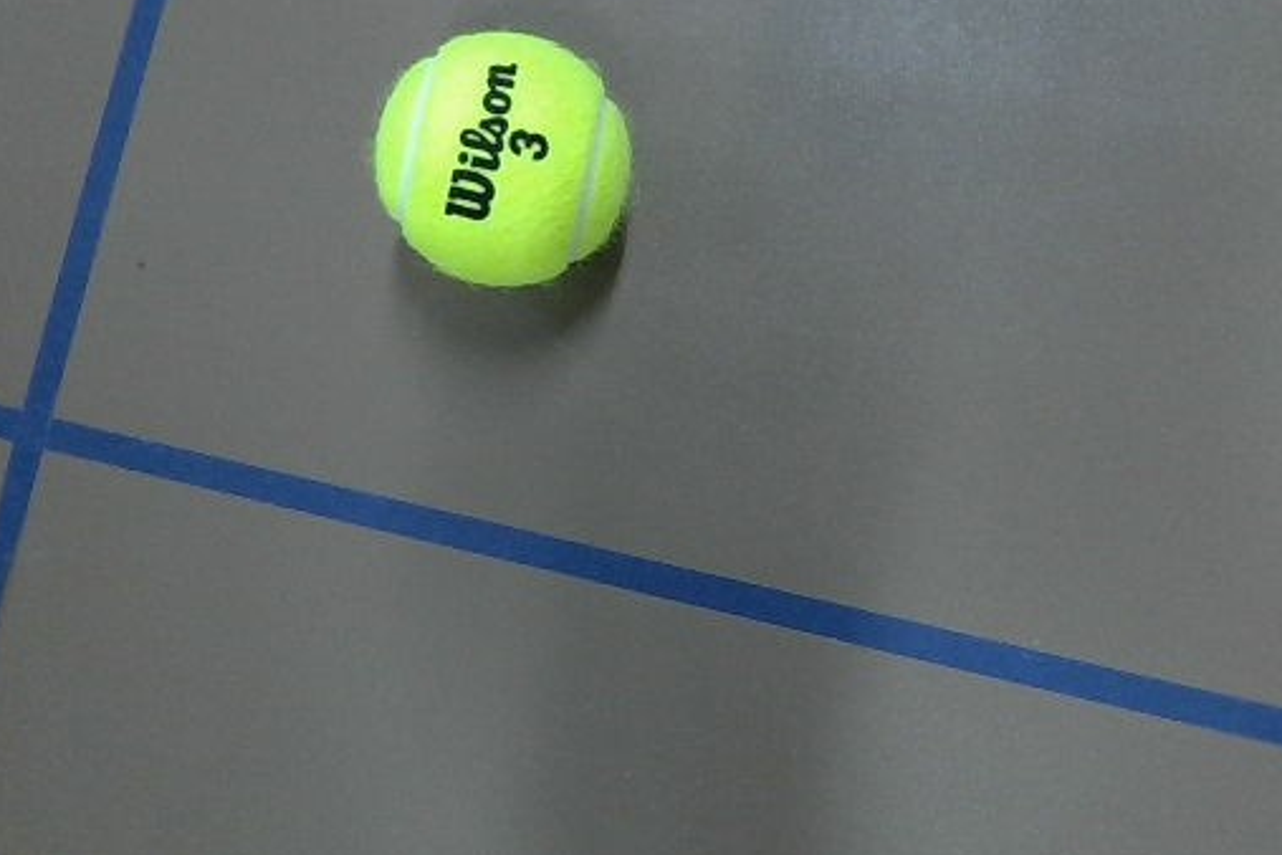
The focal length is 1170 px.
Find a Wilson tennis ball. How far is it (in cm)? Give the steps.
Location: (504, 145)
Endpoints: (433, 54), (571, 261)
Size in pixels = √((571 - 433)² + (261 - 54)²) = 249 px
Real size ≈ 6.4 cm
Distance from the camera = focal length × real size / size in pixels = 1170 × 6.4 / 249 = 30.1 cm
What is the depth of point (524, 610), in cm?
34.5
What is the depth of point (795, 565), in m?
0.339
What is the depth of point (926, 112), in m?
0.347
